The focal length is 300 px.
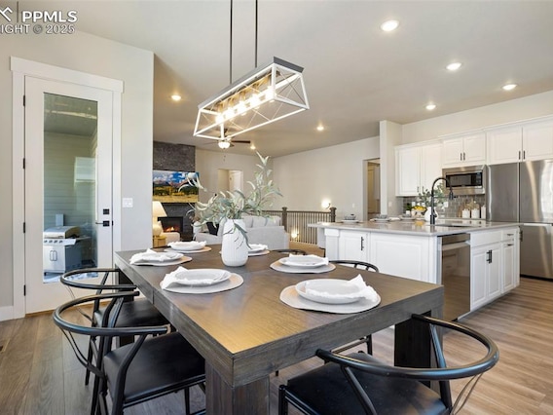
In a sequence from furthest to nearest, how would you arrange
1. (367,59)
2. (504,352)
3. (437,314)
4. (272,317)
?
(367,59), (504,352), (437,314), (272,317)

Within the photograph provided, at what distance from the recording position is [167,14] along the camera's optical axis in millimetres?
2815

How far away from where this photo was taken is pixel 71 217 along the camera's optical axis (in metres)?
3.09

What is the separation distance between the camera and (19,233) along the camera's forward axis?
2.79 meters

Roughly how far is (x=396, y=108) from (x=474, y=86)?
1.29m

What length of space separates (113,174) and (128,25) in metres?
1.55

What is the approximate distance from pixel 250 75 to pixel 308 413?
181 centimetres

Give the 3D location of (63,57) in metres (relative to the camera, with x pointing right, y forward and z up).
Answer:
(-2.22, 3.01, 1.56)

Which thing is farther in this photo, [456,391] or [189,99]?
[189,99]

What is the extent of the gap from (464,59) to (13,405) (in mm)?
5328

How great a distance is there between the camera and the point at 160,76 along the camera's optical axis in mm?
4241

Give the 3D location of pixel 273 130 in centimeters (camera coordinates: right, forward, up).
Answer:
(-10, 730, 191)

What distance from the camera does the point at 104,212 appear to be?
320 centimetres

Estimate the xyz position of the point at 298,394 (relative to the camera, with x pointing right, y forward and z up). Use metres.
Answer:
(0.08, 1.04, -0.65)

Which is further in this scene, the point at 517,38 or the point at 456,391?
the point at 517,38

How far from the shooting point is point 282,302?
1.07m

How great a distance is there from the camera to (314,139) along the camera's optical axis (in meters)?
8.37

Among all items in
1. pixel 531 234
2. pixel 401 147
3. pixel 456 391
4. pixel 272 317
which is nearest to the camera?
pixel 272 317

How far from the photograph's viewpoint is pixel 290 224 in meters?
10.1

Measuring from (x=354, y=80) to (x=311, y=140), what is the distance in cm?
408

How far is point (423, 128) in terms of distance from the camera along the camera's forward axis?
6.54 meters

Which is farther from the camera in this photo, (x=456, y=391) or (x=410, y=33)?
(x=410, y=33)

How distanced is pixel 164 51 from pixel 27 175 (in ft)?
6.65
